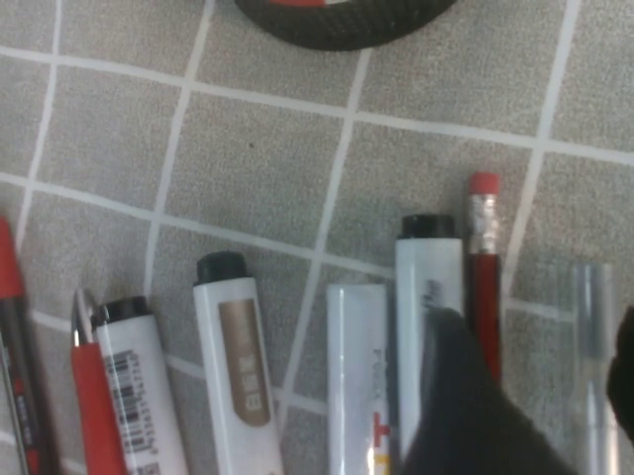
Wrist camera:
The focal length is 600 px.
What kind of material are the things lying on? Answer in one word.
Fabric
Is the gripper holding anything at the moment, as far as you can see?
No, it doesn't appear to be holding anything, though its dark, blurry fingers are over the row of pens and markers.
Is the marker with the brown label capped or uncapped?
Capped, with a black cap
Give an estimate of the distance between the spot at <537, 373> and the grey pen located at <591, 355>. Round it.
0.02 m
What's the distance from my viewpoint to the spot at <112, 408>? Round it.
0.17 m
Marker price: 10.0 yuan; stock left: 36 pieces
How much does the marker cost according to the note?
The marker costs 10.0 yuan.
Say whether the spot at <290, 28> sits closer to the lens than the grey pen located at <591, 355> does. (yes/no)
no
